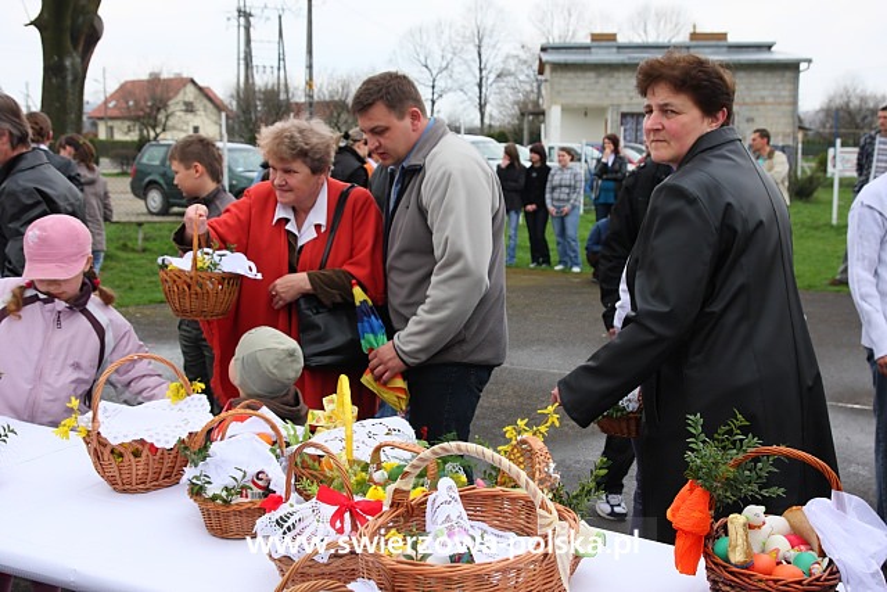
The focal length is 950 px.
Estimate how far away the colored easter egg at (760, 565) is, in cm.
179.3
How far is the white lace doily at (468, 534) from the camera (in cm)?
188.7
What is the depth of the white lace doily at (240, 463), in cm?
241.2
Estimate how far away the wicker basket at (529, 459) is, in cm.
223.4
